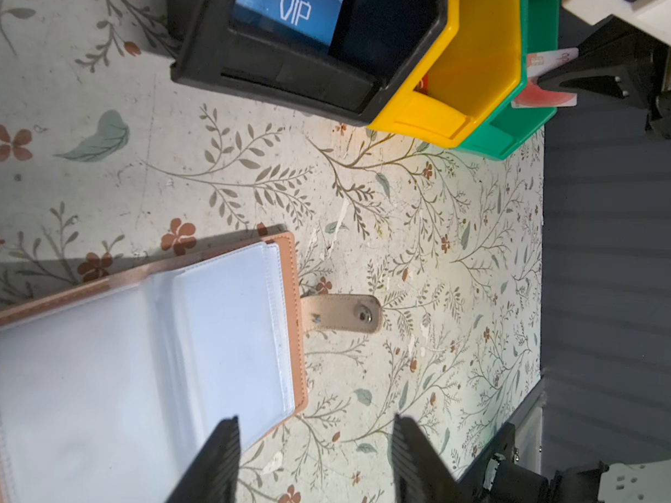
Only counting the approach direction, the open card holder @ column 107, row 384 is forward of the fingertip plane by 4.3 centimetres.
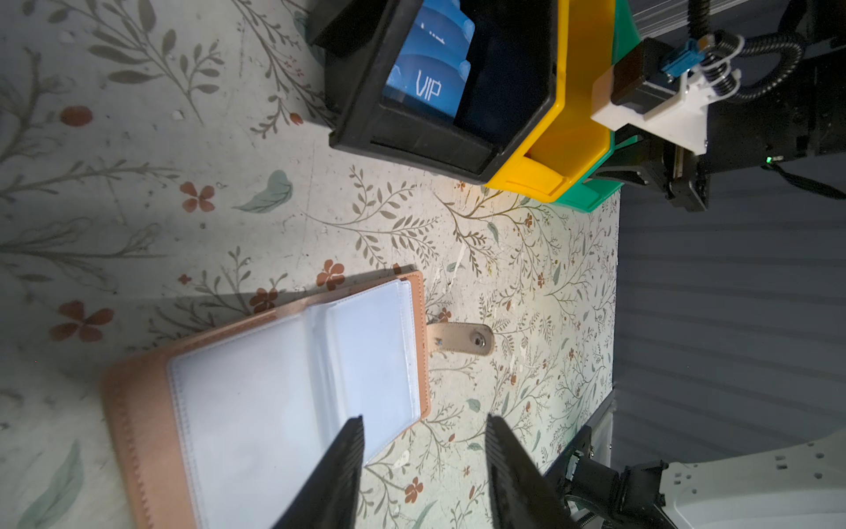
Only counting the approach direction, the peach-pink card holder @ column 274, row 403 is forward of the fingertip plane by 3.8 centimetres.
